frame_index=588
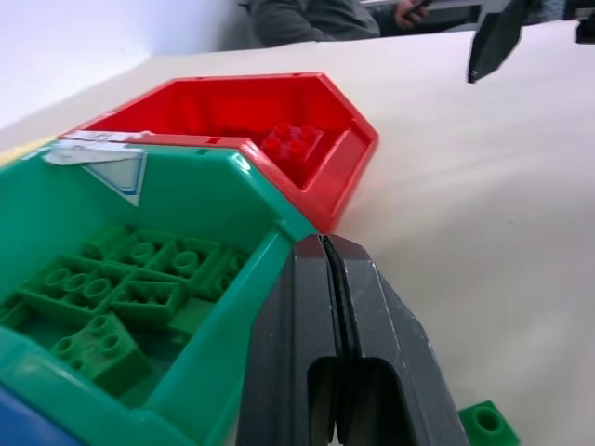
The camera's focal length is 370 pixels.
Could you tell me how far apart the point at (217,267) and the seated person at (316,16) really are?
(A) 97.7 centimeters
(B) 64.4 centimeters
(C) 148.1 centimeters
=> (A) 97.7 centimeters
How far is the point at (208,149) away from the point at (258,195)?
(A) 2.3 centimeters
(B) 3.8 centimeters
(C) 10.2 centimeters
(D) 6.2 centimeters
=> (B) 3.8 centimeters
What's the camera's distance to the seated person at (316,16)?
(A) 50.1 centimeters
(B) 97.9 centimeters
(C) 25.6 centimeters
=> (B) 97.9 centimeters
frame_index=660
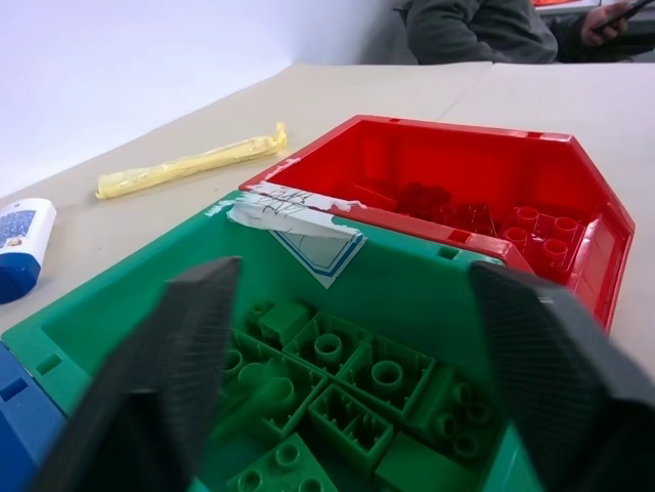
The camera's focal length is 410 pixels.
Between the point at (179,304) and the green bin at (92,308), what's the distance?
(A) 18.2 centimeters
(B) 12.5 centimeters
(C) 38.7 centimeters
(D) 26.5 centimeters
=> (B) 12.5 centimeters
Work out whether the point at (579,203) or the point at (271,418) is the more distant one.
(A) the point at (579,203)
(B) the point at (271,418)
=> (A) the point at (579,203)
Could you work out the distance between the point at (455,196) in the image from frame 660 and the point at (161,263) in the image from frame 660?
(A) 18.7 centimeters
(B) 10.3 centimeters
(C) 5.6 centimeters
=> (A) 18.7 centimeters
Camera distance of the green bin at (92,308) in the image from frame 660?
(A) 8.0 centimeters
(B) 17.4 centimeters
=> (B) 17.4 centimeters
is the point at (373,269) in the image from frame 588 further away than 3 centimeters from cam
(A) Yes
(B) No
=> (A) Yes
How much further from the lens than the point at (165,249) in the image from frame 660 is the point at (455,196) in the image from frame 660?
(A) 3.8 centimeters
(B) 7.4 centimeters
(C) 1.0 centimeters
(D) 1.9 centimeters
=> (B) 7.4 centimeters
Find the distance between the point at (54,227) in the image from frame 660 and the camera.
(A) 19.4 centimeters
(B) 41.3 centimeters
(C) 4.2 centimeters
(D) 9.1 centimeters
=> (B) 41.3 centimeters
